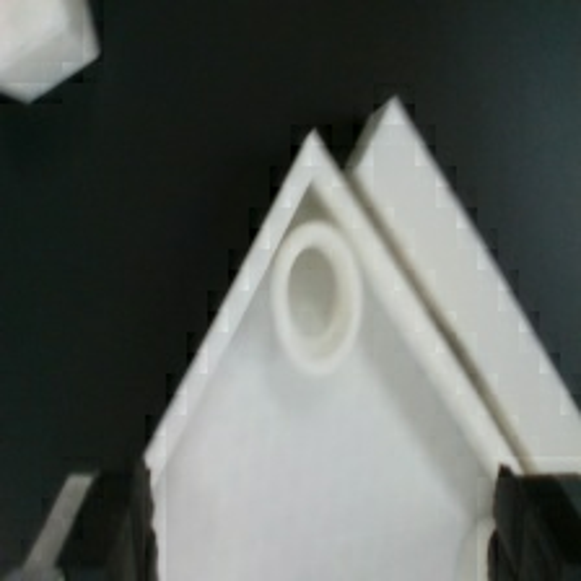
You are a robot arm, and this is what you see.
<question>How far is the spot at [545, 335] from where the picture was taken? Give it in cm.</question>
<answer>That's 19.4 cm.</answer>
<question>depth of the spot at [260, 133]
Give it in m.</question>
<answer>Approximately 0.174 m.</answer>
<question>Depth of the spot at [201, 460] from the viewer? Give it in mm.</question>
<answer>Close to 177 mm.</answer>
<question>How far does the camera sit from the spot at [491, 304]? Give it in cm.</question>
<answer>It's 16.3 cm away.</answer>
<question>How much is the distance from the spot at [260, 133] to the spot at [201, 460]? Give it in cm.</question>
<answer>About 8.3 cm.</answer>
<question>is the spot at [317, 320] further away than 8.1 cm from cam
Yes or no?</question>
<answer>Yes.</answer>
